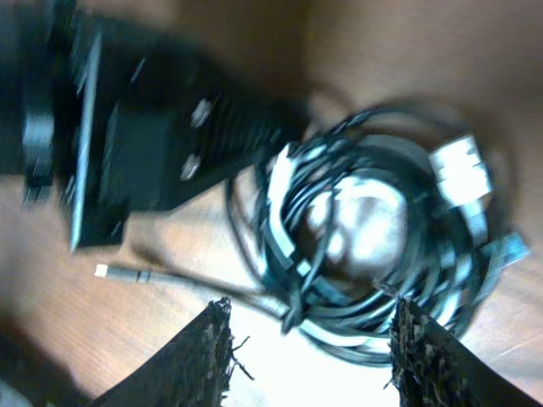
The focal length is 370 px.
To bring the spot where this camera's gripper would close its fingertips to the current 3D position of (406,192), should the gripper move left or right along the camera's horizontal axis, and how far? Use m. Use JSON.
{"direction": "right", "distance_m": 0.054}

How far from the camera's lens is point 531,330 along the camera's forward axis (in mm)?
157

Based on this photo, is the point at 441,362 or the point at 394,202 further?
the point at 394,202

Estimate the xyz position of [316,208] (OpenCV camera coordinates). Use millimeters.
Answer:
(24, 3, 194)

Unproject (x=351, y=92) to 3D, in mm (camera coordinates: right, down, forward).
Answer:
(40, -55, 178)

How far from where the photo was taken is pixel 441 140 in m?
0.162

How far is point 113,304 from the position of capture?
0.914 feet

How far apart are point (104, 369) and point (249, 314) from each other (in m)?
0.147

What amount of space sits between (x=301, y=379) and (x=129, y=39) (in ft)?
0.650

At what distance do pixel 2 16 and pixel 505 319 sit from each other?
0.217 metres

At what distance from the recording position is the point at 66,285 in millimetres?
299

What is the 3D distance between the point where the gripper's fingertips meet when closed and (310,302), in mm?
101

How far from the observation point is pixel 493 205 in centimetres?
15.6

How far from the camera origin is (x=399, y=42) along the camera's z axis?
0.539ft

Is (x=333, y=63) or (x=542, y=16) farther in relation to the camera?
(x=333, y=63)

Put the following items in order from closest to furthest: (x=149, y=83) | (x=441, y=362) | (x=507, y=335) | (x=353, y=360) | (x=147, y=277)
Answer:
(x=441, y=362), (x=149, y=83), (x=507, y=335), (x=353, y=360), (x=147, y=277)

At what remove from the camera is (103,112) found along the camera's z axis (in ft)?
0.307

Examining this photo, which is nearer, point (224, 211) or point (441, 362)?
point (441, 362)

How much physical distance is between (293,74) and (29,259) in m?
0.267

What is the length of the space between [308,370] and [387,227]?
9.9 centimetres

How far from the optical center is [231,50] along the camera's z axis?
0.667 ft

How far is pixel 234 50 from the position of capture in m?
0.202

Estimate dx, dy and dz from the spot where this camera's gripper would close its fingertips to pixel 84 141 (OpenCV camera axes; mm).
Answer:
(-55, -50, 1)

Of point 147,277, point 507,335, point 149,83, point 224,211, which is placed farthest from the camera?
point 147,277

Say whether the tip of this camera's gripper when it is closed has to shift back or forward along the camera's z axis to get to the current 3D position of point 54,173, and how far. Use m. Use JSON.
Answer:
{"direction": "forward", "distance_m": 0.021}

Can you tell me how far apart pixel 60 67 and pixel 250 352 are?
0.185m

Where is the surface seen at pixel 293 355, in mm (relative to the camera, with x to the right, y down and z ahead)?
(14, 90, 217)
